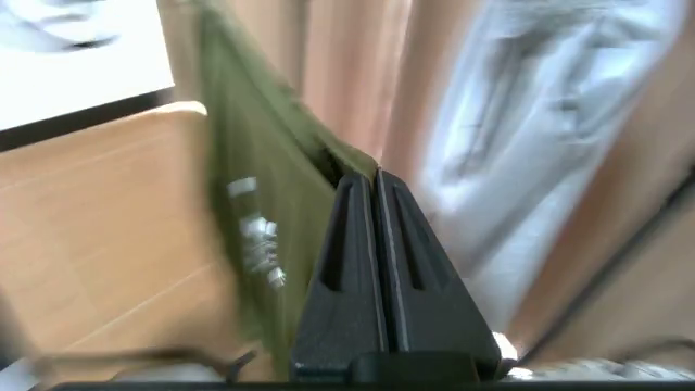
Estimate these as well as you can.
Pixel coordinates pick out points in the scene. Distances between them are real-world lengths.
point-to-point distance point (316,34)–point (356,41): 12.6 centimeters
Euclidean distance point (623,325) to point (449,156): 55.8 centimeters
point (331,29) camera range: 90.9 centimeters
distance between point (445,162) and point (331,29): 53.2 centimeters
